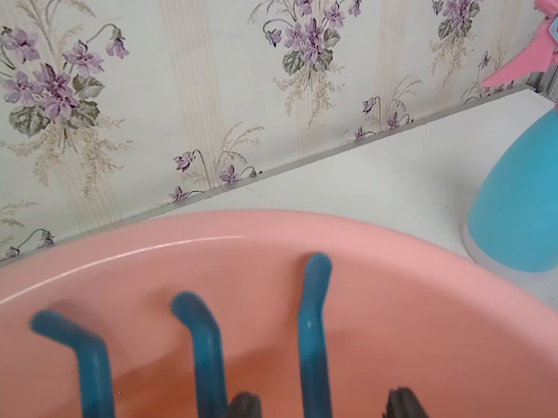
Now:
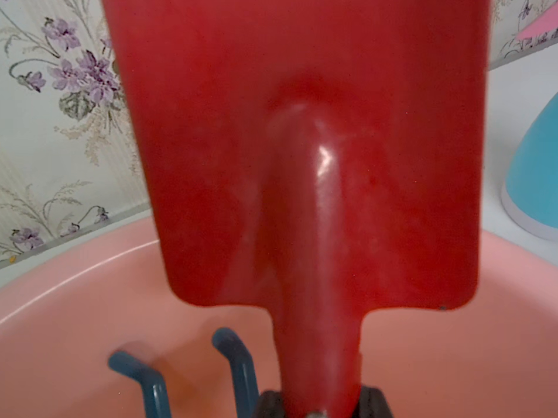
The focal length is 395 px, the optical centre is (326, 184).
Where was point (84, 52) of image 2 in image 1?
[43, 66]
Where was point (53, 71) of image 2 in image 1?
[6, 82]
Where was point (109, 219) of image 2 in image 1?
[54, 243]
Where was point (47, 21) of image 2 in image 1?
[5, 30]
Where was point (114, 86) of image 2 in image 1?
[73, 103]
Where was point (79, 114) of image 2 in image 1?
[31, 129]
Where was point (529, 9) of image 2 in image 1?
[487, 60]
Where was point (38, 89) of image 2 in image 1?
out of view
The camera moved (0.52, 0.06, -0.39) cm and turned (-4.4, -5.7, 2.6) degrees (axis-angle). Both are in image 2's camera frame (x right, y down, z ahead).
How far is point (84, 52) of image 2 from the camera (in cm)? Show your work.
Same point in image 1: (43, 66)
Lens distortion: small, but non-square pixels can throw off triangulation
Depth ≈ 31.5 cm
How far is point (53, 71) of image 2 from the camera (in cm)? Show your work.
Same point in image 1: (6, 82)
Lens distortion: small, but non-square pixels can throw off triangulation
Depth ≈ 31.1 cm
